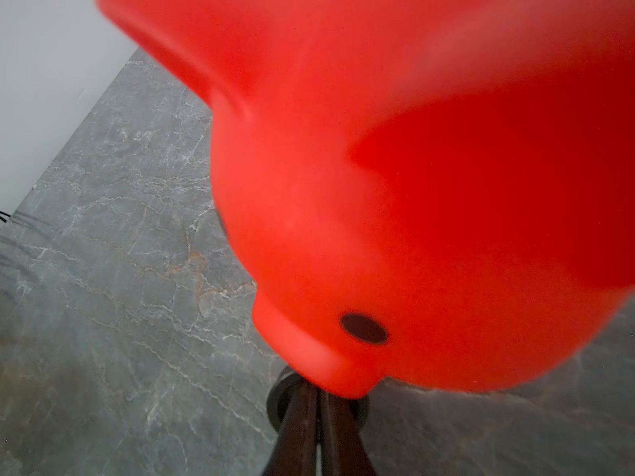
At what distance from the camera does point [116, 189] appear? Around 8.9 inches
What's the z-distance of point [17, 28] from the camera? Around 11.1 inches
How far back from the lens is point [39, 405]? Around 6.7 inches
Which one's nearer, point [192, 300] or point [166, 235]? Point [192, 300]
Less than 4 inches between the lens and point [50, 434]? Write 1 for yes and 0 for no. 0
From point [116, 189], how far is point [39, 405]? Around 5.9 inches
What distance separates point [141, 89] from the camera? Around 10.8 inches
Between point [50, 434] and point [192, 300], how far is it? Around 4.5 inches
